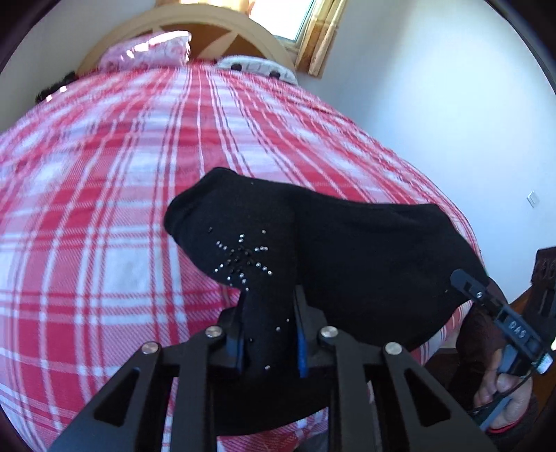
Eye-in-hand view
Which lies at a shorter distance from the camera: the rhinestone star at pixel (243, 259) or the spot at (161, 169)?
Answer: The rhinestone star at pixel (243, 259).
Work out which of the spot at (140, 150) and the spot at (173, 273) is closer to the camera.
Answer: The spot at (173, 273) is nearer the lens.
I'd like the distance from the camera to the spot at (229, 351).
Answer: Depth: 69 millimeters.
